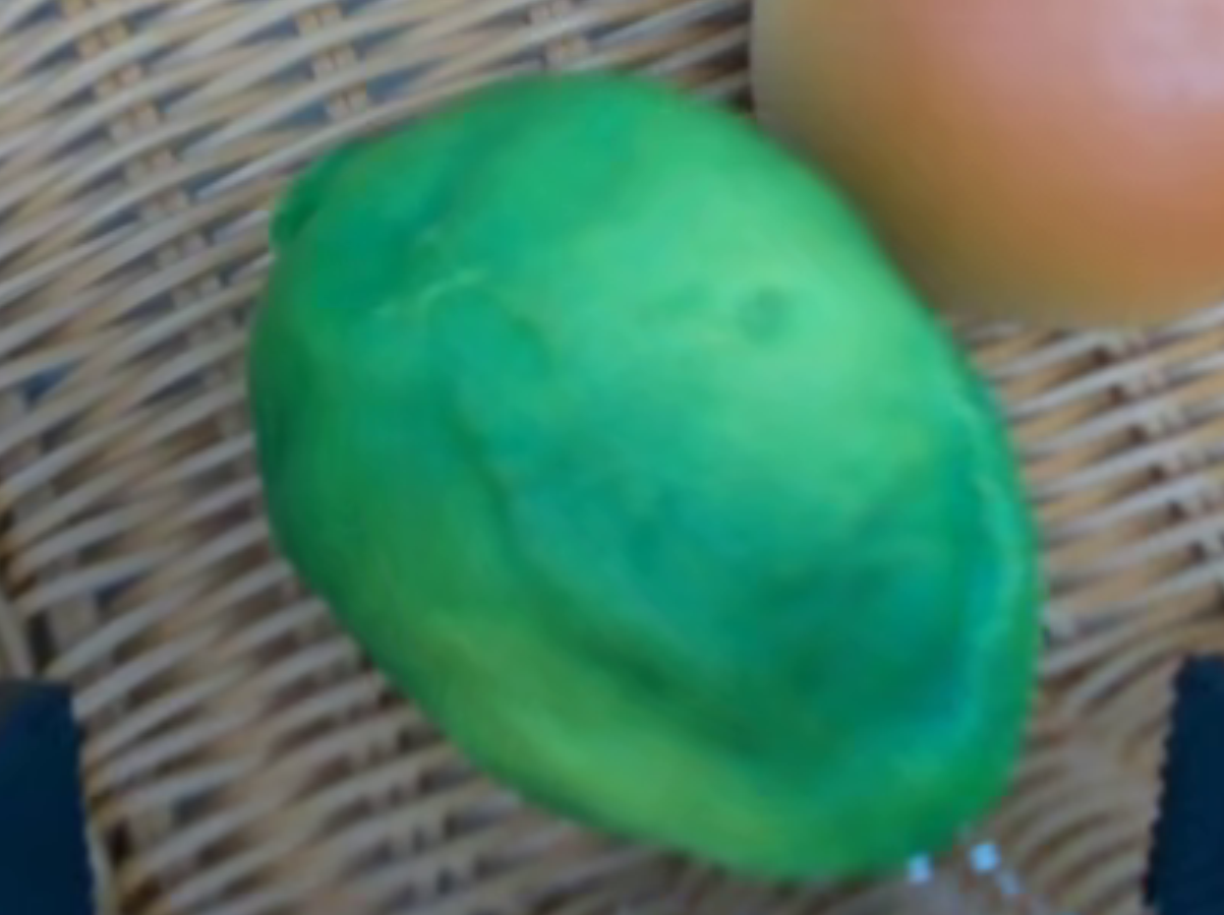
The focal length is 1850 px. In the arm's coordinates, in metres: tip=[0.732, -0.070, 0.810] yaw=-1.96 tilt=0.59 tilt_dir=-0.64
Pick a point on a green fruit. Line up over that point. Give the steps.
Green fruit: pixel (642, 474)
Going straight down, the gripper lands at: (578, 704)
Error right in the image ~ 0.004 m
Error up in the image ~ 0.017 m
Image right, in the arm's axes = (cos(yaw), sin(yaw)) = (cos(-1.96), sin(-1.96)) = (-0.379, -0.925)
Image up, in the arm's axes = (-sin(yaw), cos(yaw)) = (0.925, -0.379)
Move = error right * image right + error up * image up = 0.004 * (-0.379, -0.925) + 0.017 * (0.925, -0.379) = (0.014, -0.010) m
Goal = tip + move = (0.732, -0.070) + (0.014, -0.010) = (0.746, -0.080) m
Distance to move = sqrt(0.014**2 + (-0.010)**2) = 0.017 m
Already lined up (within 0.02 m)? 0.017 < 0.02, so yes
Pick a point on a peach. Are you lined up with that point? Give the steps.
Peach: pixel (1088, 1)
Going straight down, the gripper lands at: (578, 704)
Error right in the image ~ 0.049 m
Error up in the image ~ 0.061 m
Image right, in the arm's axes = (cos(yaw), sin(yaw)) = (cos(-1.96), sin(-1.96)) = (-0.379, -0.925)
Image up, in the arm's axes = (-sin(yaw), cos(yaw)) = (0.925, -0.379)
Move = error right * image right + error up * image up = 0.049 * (-0.379, -0.925) + 0.061 * (0.925, -0.379) = (0.038, -0.068) m
Goal = tip + move = (0.732, -0.070) + (0.038, -0.068) = (0.770, -0.138) m
Distance to move = sqrt(0.038**2 + (-0.068)**2) = 0.078 m
Lined up (within 0.02 m)? 0.078 >= 0.02, so no
